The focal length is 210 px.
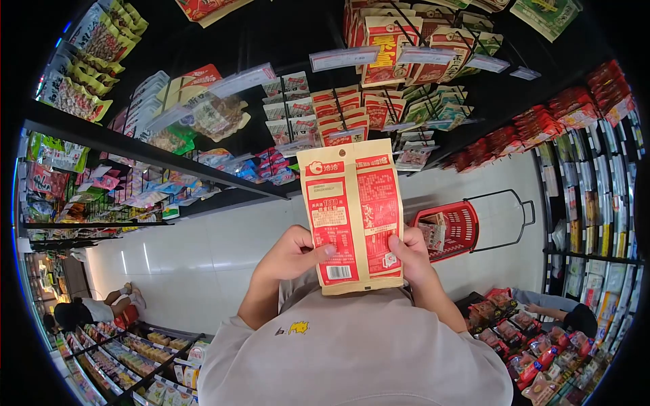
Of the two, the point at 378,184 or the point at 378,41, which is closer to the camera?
the point at 378,184

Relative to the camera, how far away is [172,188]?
0.804 meters

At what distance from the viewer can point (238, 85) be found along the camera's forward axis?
0.850 feet

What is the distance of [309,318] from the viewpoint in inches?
10.47

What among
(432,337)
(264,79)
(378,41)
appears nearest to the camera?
(432,337)

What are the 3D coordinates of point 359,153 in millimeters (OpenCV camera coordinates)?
(37, -75, 287)

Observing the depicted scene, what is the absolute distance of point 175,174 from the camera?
0.700 meters

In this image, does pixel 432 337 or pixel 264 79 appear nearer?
pixel 432 337

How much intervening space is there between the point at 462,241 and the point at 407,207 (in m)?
0.504

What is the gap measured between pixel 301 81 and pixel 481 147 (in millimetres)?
808

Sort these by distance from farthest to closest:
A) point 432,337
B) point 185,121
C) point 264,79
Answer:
point 185,121, point 264,79, point 432,337

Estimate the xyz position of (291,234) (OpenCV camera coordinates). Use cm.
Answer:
(-6.2, 4.2, 30.2)

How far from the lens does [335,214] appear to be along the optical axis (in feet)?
0.931

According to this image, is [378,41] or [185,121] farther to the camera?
[185,121]

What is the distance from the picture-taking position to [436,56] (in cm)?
25.0

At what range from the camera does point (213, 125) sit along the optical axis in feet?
1.466

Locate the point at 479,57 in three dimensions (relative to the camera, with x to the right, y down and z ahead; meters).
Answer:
(0.267, -0.272, 0.233)

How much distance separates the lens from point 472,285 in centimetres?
163.1

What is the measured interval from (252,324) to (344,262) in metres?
0.233

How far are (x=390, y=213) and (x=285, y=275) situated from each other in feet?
0.589

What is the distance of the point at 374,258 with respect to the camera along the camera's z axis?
0.293 meters

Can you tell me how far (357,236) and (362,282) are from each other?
0.088 m

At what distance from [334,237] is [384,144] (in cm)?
15.1
